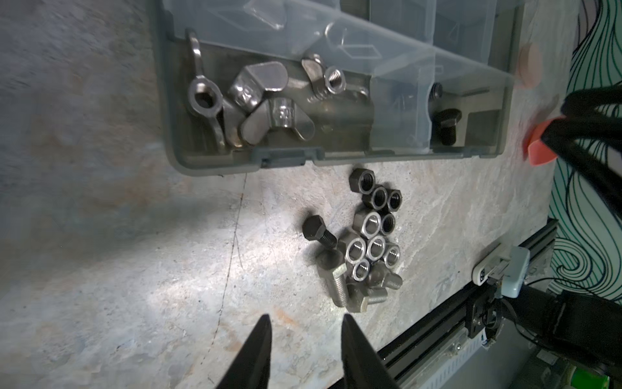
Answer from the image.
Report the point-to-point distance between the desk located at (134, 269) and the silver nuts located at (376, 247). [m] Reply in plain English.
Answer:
My estimate is 0.191 metres.
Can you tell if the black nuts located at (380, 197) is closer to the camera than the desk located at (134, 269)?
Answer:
No
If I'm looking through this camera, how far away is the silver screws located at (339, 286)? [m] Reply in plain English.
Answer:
Approximately 0.187 metres.
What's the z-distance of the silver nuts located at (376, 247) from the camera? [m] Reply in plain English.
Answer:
The depth is 0.216 metres.
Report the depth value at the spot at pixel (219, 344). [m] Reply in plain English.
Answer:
0.159 metres, roughly.
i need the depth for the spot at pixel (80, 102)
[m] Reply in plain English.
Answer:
The depth is 0.106 metres.
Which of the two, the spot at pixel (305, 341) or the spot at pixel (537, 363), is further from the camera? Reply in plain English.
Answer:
It would be the spot at pixel (537, 363).
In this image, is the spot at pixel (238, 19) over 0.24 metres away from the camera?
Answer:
No
